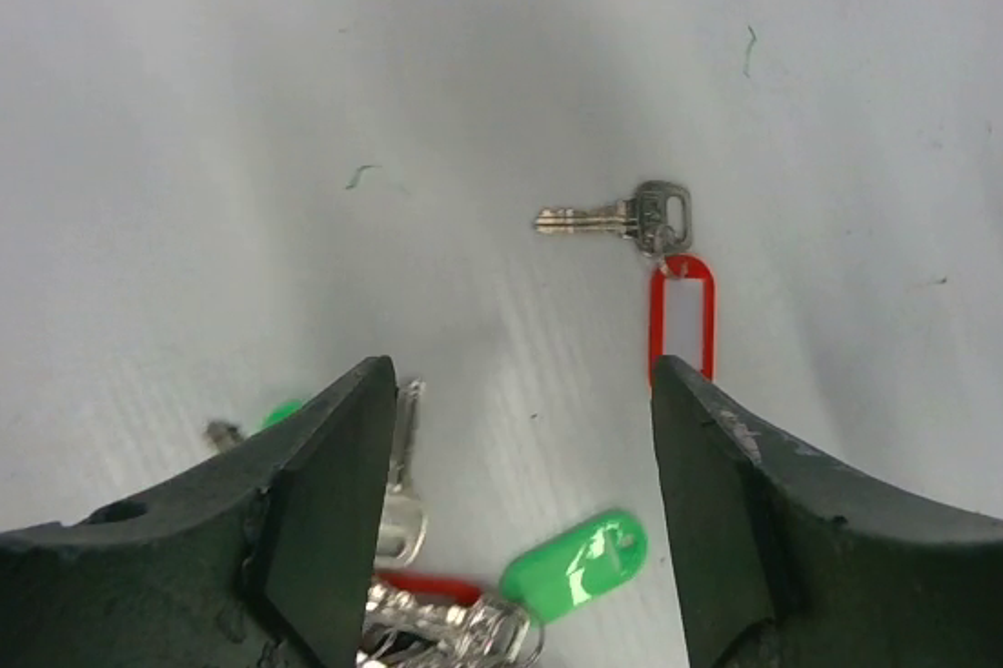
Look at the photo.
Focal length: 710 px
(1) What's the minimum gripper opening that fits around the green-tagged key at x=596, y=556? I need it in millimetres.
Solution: 23 millimetres
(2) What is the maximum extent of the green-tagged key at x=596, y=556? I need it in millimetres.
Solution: 44 millimetres
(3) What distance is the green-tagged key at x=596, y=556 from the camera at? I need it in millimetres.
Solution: 214 millimetres
